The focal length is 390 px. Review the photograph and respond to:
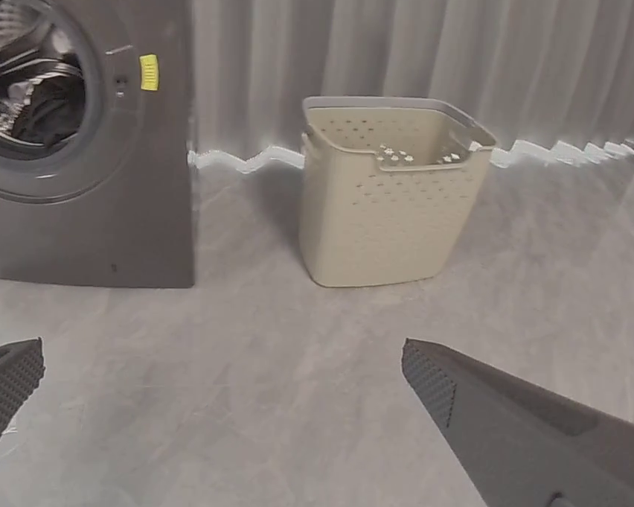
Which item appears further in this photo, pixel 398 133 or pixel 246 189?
pixel 246 189

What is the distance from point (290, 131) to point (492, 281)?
730 mm

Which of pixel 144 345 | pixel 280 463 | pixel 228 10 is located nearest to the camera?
pixel 280 463

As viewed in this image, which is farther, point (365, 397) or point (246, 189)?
point (246, 189)

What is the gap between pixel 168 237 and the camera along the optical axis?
690 mm

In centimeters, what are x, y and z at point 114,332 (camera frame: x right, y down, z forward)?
(-38.1, 17.0, 69.7)

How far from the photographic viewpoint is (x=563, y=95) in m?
1.38

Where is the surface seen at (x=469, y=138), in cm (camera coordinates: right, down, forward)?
(34.3, -23.4, 82.7)

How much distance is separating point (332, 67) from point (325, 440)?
960mm

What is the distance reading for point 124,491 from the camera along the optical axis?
50.6 cm

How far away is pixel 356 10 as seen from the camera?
3.225ft

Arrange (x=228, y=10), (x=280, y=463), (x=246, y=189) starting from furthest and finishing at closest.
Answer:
(x=246, y=189) → (x=228, y=10) → (x=280, y=463)

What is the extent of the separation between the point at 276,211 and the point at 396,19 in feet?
2.17

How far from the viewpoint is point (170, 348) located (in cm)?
70.2

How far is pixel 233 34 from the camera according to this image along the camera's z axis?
0.93 meters

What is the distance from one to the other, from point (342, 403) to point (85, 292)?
55.8 centimetres

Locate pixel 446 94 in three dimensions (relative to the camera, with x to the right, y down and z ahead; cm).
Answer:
(45.2, -50.2, 123.2)

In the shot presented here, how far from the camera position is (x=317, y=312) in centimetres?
83.5

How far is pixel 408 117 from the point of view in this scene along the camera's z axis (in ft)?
2.94

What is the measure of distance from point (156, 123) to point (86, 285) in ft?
1.39

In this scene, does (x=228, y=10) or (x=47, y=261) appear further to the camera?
(x=228, y=10)

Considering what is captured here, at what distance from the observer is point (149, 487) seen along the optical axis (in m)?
0.52

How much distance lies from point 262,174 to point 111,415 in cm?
82.3
